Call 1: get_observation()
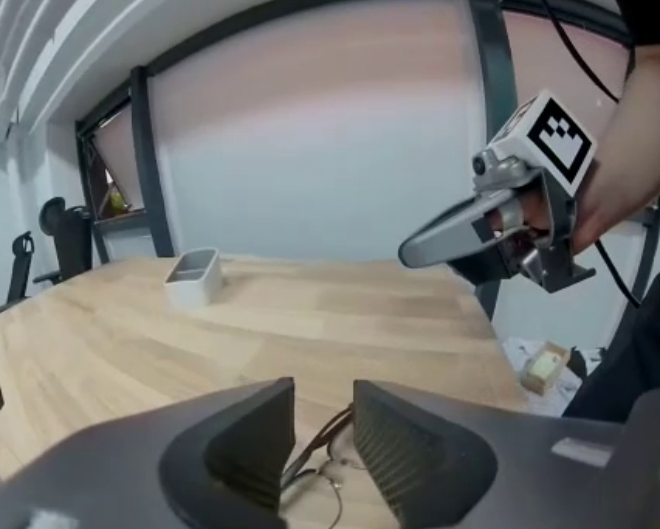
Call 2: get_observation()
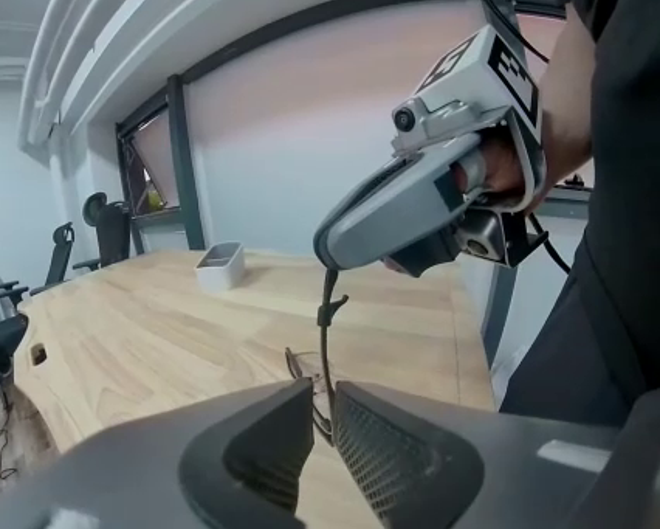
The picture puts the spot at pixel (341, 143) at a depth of 99.3cm.
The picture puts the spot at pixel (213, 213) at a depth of 142.5cm.
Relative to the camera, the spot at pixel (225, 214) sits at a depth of 139.0cm.
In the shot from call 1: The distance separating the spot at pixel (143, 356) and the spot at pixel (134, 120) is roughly 150.9cm.
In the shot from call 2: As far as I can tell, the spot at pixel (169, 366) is 27.3cm from the camera.
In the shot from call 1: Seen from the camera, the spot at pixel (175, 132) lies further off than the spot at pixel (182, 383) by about 83.4cm.
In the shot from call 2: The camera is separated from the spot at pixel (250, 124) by 112.6cm.
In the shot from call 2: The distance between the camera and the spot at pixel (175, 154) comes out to 126.4cm.
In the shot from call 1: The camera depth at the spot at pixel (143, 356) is 28.7cm.
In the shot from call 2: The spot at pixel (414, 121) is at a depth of 14.8cm.
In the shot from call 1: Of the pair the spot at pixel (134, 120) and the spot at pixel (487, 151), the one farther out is the spot at pixel (134, 120).
